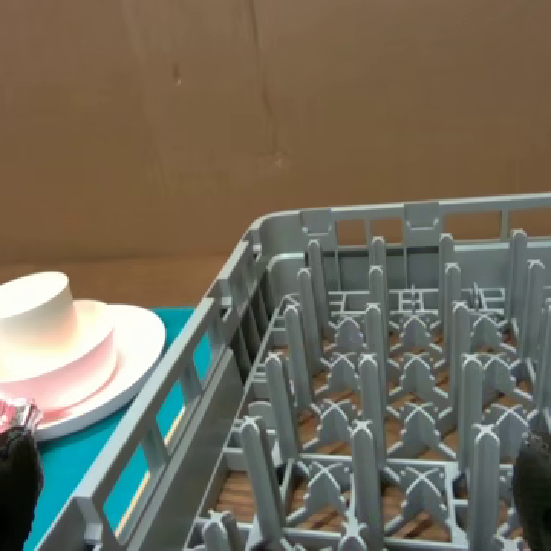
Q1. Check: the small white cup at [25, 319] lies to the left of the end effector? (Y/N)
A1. Y

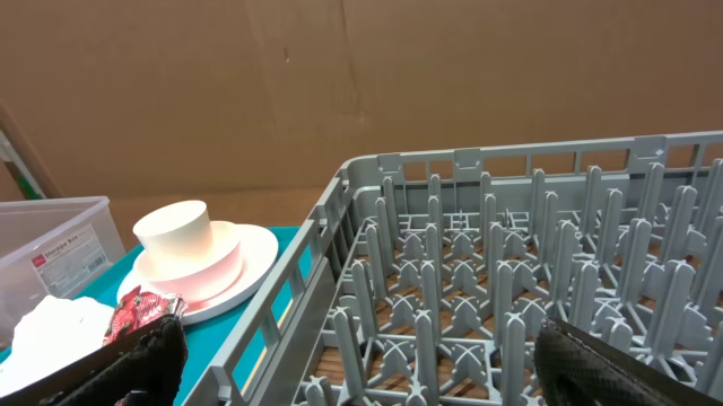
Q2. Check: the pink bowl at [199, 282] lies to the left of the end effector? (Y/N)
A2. Y

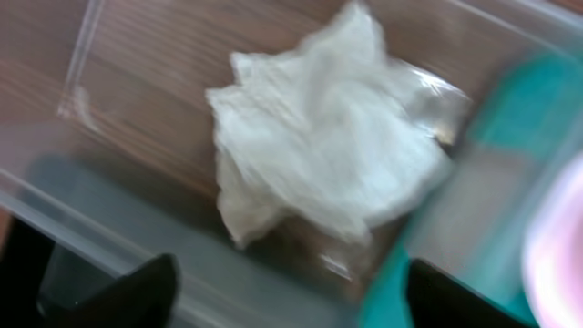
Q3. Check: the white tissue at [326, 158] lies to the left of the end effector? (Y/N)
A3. N

